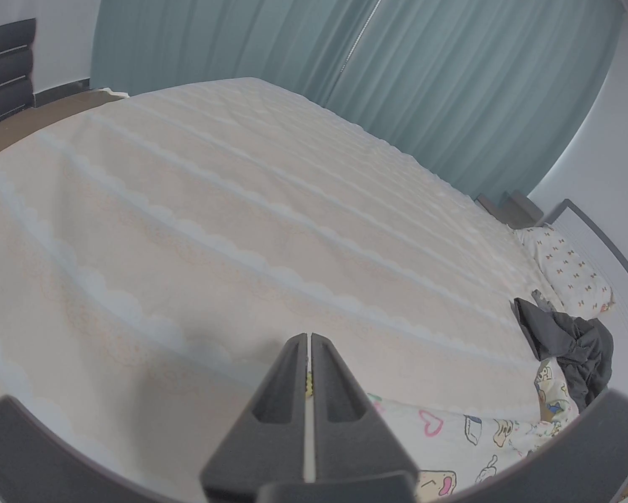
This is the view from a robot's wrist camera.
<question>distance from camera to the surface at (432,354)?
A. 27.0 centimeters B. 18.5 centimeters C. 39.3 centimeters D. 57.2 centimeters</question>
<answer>B</answer>
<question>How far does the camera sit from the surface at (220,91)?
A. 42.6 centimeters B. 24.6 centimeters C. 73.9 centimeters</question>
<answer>A</answer>
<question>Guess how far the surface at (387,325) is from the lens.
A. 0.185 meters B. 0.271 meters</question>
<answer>A</answer>
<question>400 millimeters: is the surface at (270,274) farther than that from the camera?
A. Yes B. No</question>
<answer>B</answer>
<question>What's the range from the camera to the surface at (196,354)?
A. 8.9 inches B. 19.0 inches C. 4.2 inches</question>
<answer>C</answer>
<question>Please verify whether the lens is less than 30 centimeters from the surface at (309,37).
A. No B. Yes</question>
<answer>A</answer>
